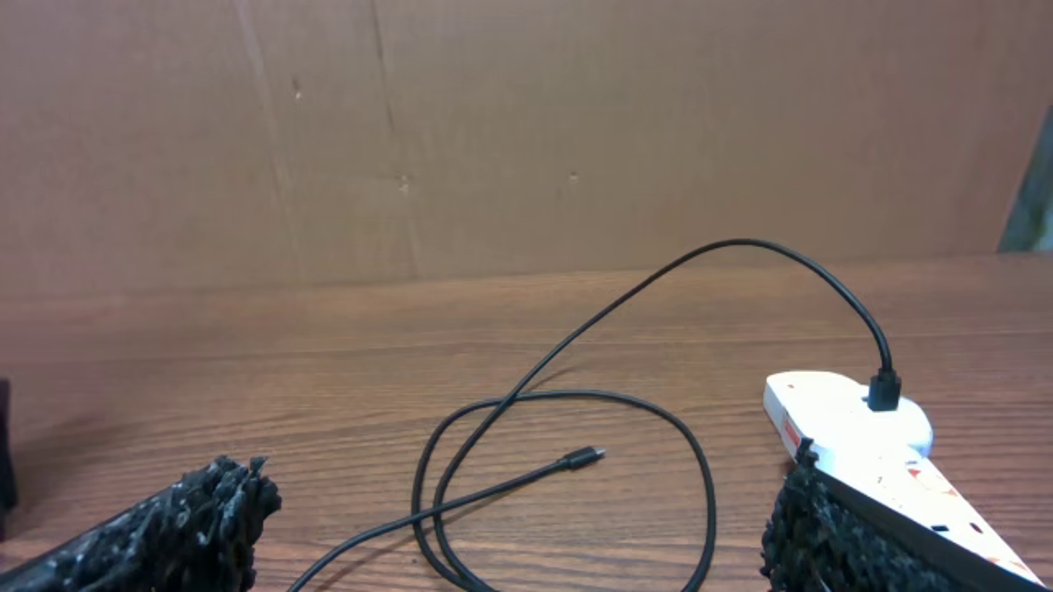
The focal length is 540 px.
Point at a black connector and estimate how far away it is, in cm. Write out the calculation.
Location: (882, 400)
Edges: (881, 410), (888, 371)
Span in pixels = √((888 - 881)² + (410 - 371)²) = 40 px
Real span ≈ 2.2 cm
Distance from the camera = focal length · real span / span in pixels = 540 · 2.2 / 40 = 29.7 cm
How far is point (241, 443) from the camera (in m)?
0.400
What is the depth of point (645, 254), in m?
0.630
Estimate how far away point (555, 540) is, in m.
0.301
